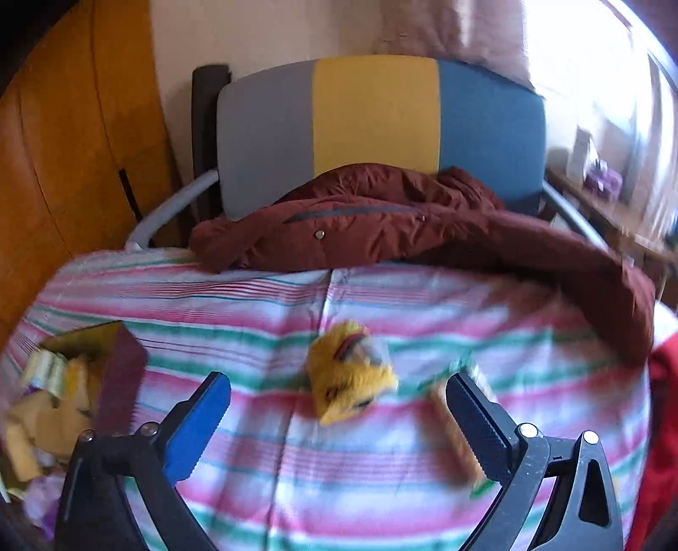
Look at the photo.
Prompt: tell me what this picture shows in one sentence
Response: a gripper is reaching over a striped bed or sofa surface with a couple of packets, an open box and a dark red jacket on it.

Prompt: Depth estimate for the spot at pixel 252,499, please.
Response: Somewhere near 137mm.

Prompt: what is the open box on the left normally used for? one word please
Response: storage

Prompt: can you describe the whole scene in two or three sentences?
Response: it's an indoor scene with a pink, green and white striped cloth spread over a seat or bed, backed by a grey, yellow and blue panel. a yellow packet and a longer packet with green ends lie on the cloth, with an open box of small items on the left and a dark red jacket along the back. two dark gripper fingers with blue pads come in from the bottom, and bright light shines in at the upper right.

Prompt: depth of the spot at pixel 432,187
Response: The depth is 373mm.

